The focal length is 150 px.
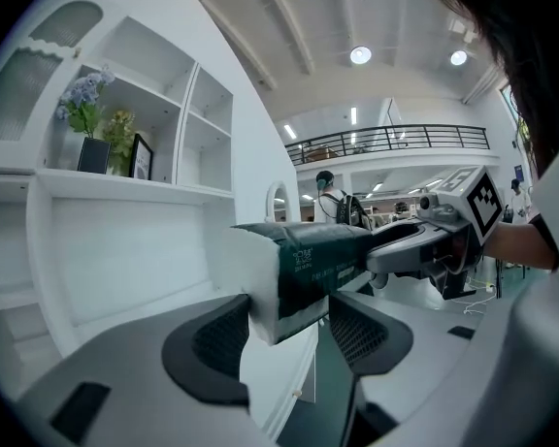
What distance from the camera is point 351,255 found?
0.358 feet

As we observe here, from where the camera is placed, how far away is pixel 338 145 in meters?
3.954

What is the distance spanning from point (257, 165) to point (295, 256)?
1411 mm

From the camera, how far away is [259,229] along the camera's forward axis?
9.5 centimetres

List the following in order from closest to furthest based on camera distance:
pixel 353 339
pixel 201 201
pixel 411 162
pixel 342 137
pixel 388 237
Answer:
pixel 353 339 < pixel 388 237 < pixel 201 201 < pixel 411 162 < pixel 342 137

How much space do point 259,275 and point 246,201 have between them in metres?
1.107

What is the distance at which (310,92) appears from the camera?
12.041 feet

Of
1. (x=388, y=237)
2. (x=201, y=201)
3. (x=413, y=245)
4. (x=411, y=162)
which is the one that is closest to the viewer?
(x=413, y=245)

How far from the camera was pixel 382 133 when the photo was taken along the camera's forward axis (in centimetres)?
336.3

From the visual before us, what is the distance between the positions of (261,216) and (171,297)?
941 millimetres

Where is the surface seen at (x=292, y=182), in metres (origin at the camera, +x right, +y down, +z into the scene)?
(0.206, -0.650, 2.268)

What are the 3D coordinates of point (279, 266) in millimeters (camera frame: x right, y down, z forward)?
(0, 23, 77)

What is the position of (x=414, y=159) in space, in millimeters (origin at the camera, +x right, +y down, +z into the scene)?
(3796, -1825, 2990)

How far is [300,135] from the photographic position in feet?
16.751

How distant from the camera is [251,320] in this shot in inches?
3.57

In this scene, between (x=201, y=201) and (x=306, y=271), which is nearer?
(x=306, y=271)

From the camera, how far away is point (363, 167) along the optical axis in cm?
354.7

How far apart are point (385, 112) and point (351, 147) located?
7.221 ft

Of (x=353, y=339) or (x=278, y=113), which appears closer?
(x=353, y=339)

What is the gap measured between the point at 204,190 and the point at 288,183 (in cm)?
168.0

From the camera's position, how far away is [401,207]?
12.481 ft

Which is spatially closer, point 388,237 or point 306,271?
point 306,271

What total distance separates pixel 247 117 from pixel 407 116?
5.451m
